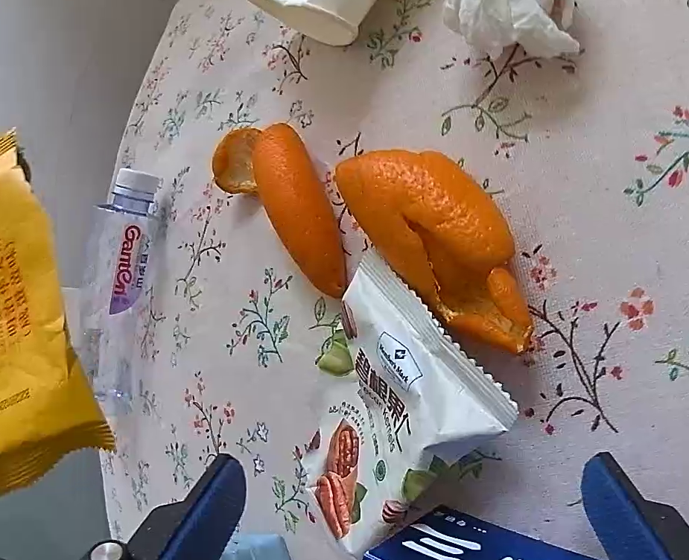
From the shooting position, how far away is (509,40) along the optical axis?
129 mm

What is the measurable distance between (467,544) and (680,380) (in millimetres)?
81

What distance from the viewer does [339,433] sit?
16.8cm

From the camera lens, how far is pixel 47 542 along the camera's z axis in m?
0.400

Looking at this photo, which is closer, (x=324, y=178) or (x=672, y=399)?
(x=672, y=399)

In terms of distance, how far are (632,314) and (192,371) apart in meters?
0.238

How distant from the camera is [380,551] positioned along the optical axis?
0.117m

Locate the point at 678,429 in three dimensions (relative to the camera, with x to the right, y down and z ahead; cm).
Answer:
(9.3, 4.0, 9.9)

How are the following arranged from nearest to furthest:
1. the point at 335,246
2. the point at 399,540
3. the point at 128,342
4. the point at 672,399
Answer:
the point at 672,399
the point at 399,540
the point at 335,246
the point at 128,342

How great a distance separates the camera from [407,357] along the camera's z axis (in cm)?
13.5

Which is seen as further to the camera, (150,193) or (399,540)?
(150,193)

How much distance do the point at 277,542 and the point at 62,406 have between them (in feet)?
0.420

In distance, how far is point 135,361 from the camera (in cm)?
33.4

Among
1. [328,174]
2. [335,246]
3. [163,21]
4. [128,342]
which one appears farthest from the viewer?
[163,21]

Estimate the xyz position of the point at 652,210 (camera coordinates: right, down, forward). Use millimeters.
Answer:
(89, -23, 112)

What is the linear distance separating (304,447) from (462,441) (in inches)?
3.90

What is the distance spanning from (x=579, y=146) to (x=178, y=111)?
1.014 feet

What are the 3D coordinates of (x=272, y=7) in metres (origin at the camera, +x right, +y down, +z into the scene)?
(-0.040, -0.135, 0.197)

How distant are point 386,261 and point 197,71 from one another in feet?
0.889

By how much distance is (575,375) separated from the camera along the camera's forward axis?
0.402ft

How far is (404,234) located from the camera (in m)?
0.141

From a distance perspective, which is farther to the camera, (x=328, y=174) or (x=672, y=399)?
(x=328, y=174)

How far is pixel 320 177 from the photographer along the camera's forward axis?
0.683 ft
